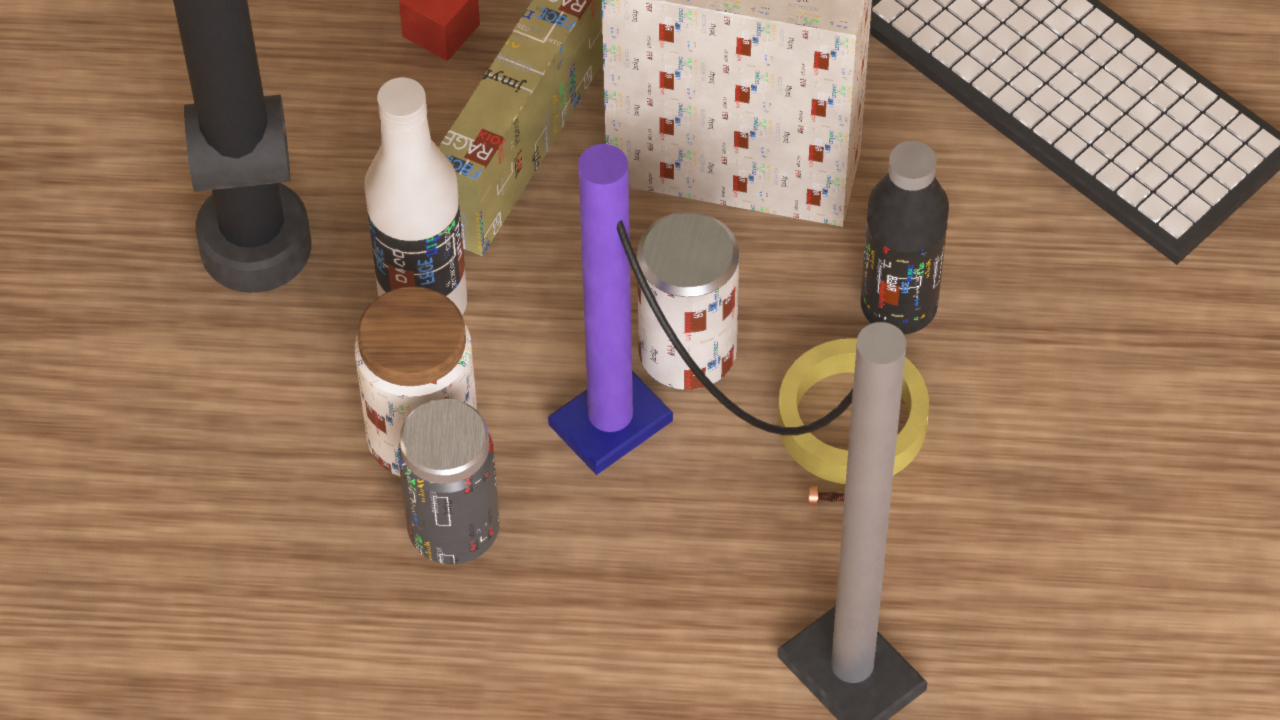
- measured depth of the box at pixel 521,110: 241 cm.
- camera-to-can at pixel 689,298 distance: 230 cm.
- distance between the spot at pixel 389,204 and the can at pixel 689,298: 20 cm.
- spatial distance the bottle at pixel 413,201 to the spot at pixel 520,102: 15 cm.
- the bottle at pixel 413,201 camera range: 230 cm.
- line length the spot at pixel 1143,470 to the box at pixel 521,110: 48 cm.
- the spot at pixel 377,235 z-depth: 234 cm.
- range to the spot at pixel 520,102: 241 cm.
